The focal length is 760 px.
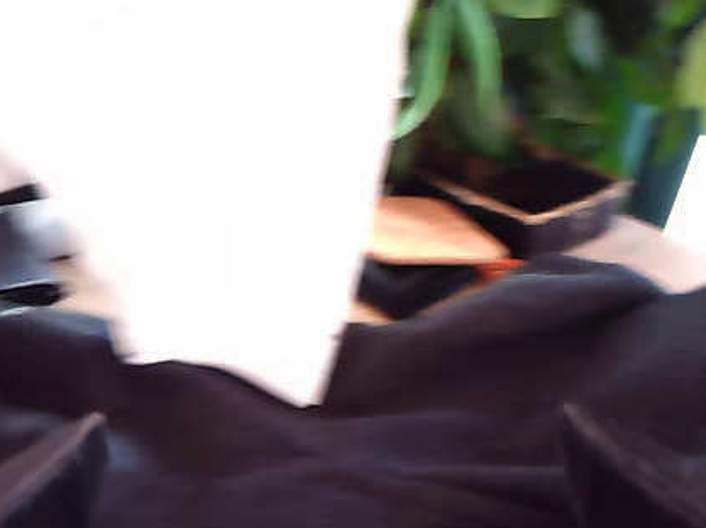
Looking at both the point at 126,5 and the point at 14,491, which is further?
the point at 126,5

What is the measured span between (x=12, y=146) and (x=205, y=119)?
70mm

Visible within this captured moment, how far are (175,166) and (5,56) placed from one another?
0.070 m

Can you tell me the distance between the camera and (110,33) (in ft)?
0.870

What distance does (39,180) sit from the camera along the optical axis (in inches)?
10.80

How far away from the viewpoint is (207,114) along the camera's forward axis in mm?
287

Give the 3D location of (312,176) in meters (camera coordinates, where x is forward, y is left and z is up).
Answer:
(0.308, 0.016, 0.035)

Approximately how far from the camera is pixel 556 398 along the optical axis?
30.1cm

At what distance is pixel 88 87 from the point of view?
10.61 inches

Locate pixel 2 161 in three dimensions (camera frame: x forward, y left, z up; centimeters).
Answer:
(27.3, 12.8, 3.8)

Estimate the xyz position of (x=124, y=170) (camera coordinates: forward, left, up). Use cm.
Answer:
(28.4, 8.6, 3.6)

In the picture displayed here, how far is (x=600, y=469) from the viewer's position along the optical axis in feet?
0.389

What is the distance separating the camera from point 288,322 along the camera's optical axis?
325 millimetres

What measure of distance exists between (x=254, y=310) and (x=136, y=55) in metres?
0.114

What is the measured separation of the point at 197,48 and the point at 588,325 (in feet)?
0.613

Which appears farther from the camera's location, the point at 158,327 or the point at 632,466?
the point at 158,327

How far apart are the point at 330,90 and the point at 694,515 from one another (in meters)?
0.229

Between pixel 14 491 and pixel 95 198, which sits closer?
pixel 14 491

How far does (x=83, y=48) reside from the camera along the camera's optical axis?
264 mm

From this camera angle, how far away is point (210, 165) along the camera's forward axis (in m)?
0.295

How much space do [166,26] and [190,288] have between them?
104 millimetres
